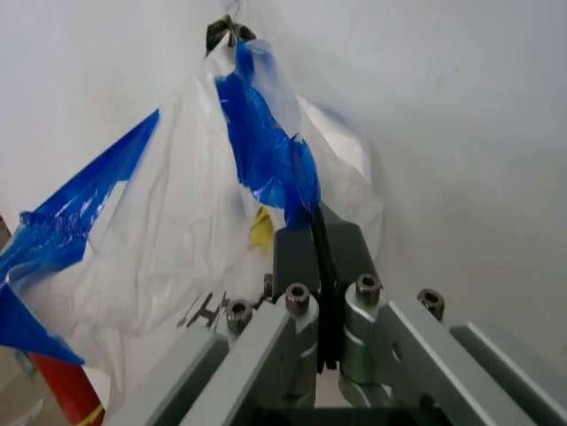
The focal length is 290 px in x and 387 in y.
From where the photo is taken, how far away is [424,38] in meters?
0.353

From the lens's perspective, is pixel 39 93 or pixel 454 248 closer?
pixel 454 248

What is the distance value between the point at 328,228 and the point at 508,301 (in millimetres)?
437

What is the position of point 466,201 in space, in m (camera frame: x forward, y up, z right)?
(0.390, 0.013, 0.256)

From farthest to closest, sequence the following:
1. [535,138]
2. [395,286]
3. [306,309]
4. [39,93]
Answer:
[39,93] > [395,286] > [535,138] > [306,309]

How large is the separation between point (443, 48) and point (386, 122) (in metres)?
0.091

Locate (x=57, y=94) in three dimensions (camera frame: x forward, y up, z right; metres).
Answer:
(0.570, 0.179, -0.445)

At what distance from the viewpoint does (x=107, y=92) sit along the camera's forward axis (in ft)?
1.735

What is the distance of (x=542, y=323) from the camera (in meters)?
0.404

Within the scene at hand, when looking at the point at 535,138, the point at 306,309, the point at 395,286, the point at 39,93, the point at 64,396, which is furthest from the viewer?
the point at 64,396

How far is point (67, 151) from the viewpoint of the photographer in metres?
0.606

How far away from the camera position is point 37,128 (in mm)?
616

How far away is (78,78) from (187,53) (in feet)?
0.823

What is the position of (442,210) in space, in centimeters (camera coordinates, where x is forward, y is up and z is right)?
(40.3, 0.4, 23.0)

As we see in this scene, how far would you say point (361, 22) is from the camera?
0.369 m

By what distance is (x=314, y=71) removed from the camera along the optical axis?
404 millimetres

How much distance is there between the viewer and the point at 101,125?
55.6cm

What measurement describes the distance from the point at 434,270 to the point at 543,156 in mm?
169

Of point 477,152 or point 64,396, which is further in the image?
point 64,396

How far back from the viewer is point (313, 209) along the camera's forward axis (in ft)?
0.430

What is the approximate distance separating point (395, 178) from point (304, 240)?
0.338 metres
